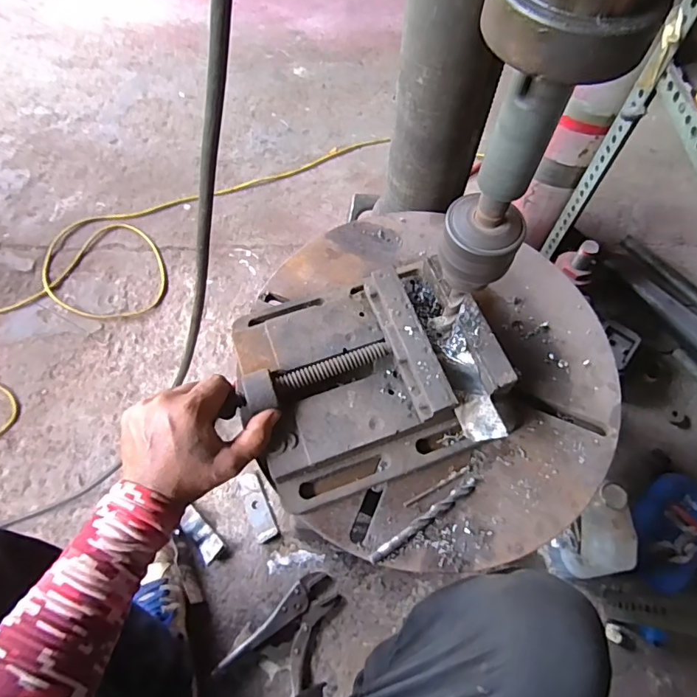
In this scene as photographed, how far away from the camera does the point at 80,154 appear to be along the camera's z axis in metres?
1.20

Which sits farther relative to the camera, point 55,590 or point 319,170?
point 319,170

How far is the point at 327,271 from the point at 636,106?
46.5 cm

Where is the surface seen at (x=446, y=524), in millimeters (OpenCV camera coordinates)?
(89, 158, 454)

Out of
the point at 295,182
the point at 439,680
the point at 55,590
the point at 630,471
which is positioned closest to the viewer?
the point at 55,590

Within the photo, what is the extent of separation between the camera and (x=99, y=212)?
1.11 m

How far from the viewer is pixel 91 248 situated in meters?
1.06

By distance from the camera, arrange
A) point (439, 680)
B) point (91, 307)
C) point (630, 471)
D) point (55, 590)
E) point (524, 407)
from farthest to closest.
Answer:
point (91, 307) > point (630, 471) > point (524, 407) > point (439, 680) > point (55, 590)

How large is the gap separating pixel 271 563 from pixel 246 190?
0.79m

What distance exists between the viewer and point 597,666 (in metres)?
0.38

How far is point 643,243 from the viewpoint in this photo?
1092 millimetres

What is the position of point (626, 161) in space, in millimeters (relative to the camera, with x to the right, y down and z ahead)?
(696, -468, 1197)

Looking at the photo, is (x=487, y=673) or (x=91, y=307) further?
(x=91, y=307)

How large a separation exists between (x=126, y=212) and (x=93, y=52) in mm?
606

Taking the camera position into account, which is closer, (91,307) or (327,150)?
(91,307)

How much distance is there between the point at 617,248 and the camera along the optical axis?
1104mm

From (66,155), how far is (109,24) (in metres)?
0.52

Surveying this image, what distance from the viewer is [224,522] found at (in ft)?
2.78

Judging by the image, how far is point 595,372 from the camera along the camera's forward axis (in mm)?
516

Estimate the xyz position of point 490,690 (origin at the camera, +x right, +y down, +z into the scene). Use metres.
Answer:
(0.103, 0.248, 0.371)

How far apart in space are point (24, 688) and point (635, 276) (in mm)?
1125

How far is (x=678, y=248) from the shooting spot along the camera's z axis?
111.6 centimetres

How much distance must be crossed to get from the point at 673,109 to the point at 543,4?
1.700 ft
